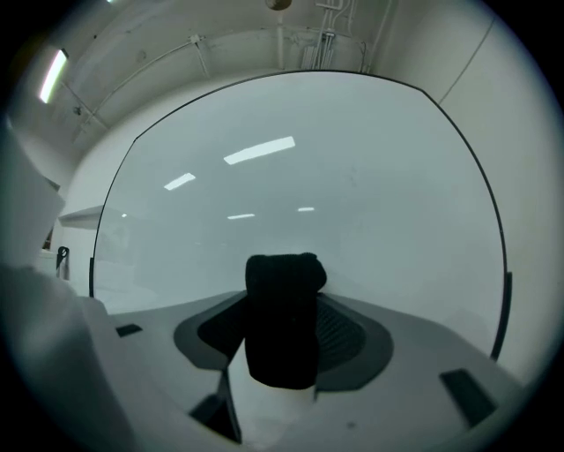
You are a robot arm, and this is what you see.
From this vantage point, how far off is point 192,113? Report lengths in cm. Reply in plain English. From where the picture was taken, point 192,113 is about 25.7 cm away.
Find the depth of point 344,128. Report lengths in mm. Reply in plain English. From where the picture was taken, point 344,128 is about 158 mm away.
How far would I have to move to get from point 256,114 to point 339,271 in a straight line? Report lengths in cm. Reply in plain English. A straight line from point 256,114 to point 339,271 would be 27.3 cm long.
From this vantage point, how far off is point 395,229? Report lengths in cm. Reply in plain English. Point 395,229 is at a depth of 11.2 cm.
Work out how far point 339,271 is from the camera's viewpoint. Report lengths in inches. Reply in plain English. Point 339,271 sits 4.4 in from the camera.
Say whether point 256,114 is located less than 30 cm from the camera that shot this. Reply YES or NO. YES.
